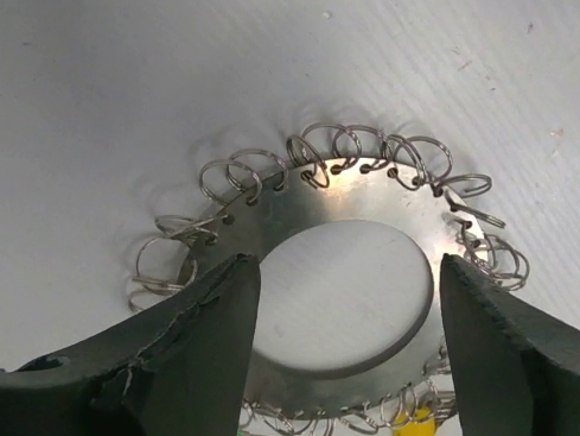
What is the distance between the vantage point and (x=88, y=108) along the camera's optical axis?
0.179 metres

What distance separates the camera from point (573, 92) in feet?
0.622

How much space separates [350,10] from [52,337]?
17.7cm

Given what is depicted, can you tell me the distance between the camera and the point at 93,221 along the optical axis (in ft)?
0.658

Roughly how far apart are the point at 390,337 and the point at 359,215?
7.3cm

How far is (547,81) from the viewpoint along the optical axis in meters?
0.186

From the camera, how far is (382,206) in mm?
208

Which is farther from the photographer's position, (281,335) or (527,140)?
(281,335)

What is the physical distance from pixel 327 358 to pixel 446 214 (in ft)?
0.300

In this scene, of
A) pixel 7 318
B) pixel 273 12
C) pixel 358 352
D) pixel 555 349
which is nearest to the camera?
pixel 555 349

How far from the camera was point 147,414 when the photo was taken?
7.4cm

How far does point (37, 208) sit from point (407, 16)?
5.82 inches

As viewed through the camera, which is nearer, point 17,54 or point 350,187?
point 17,54

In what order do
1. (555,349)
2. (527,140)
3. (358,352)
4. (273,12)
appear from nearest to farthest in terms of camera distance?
1. (555,349)
2. (273,12)
3. (527,140)
4. (358,352)

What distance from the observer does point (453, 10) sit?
17.0cm

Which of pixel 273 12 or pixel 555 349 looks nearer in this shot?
pixel 555 349

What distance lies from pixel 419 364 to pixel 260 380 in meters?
0.080

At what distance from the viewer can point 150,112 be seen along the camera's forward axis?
0.181 meters

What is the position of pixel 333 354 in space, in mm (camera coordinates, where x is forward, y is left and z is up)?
(249, -22, -65)

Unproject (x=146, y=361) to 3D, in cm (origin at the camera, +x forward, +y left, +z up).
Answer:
(7.6, 2.0, -2.0)

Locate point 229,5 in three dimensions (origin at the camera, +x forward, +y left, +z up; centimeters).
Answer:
(16.5, 1.9, 6.8)

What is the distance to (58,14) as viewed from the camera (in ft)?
0.536

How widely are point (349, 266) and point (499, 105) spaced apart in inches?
3.58
